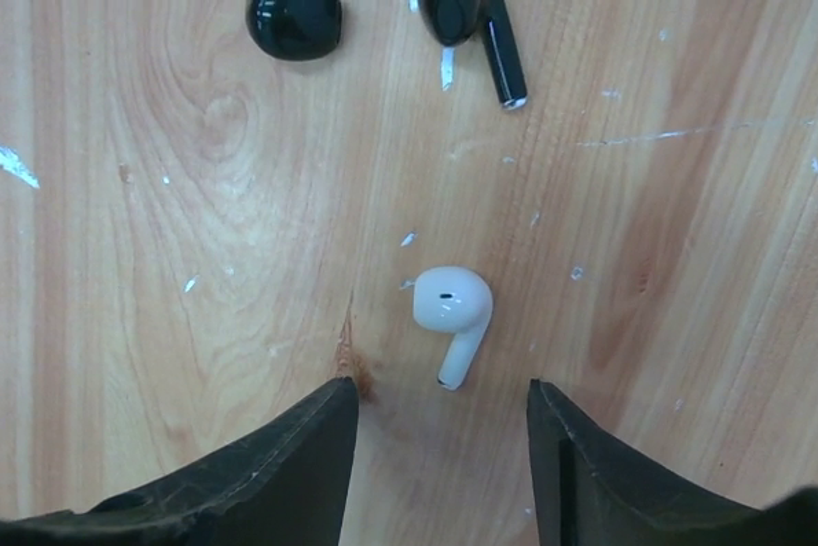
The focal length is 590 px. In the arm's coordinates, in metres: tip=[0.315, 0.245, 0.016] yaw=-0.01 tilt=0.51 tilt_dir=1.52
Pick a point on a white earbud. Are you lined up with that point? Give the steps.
White earbud: pixel (452, 295)
Spot straight below the gripper: (438, 392)
Error right in the picture ≈ 0.005 m
Error up in the picture ≈ 0.028 m
Picture right, in the arm's axes = (cos(yaw), sin(yaw)) = (cos(-0.01), sin(-0.01)) = (1.000, -0.010)
Picture up, in the arm's axes = (-sin(yaw), cos(yaw)) = (0.010, 1.000)
Move = error right × picture right + error up × picture up = 0.005 × (1.000, -0.010) + 0.028 × (0.010, 1.000) = (0.005, 0.028) m
New position = tip + move = (0.315, 0.245) + (0.005, 0.028) = (0.320, 0.273) m
Length of the move = √(0.005² + 0.028²) = 0.028 m
Lined up (within 0.02 m)? 0.028 ≥ 0.02, so no
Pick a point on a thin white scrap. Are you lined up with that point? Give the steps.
Thin white scrap: pixel (3, 154)
Spot straight below the gripper: (438, 392)
Error right in the picture ≈ -0.097 m
Error up in the picture ≈ 0.061 m
Picture right, in the arm's axes = (cos(yaw), sin(yaw)) = (cos(-0.01), sin(-0.01)) = (1.000, -0.010)
Picture up, in the arm's axes = (-sin(yaw), cos(yaw)) = (0.010, 1.000)
Move = error right × picture right + error up × picture up = -0.097 × (1.000, -0.010) + 0.061 × (0.010, 1.000) = (-0.096, 0.062) m
New position = tip + move = (0.315, 0.245) + (-0.096, 0.062) = (0.219, 0.307) m
Length of the move = √((-0.096)² + 0.062²) = 0.114 m
Lined up (within 0.02 m)? 0.114 ≥ 0.02, so no
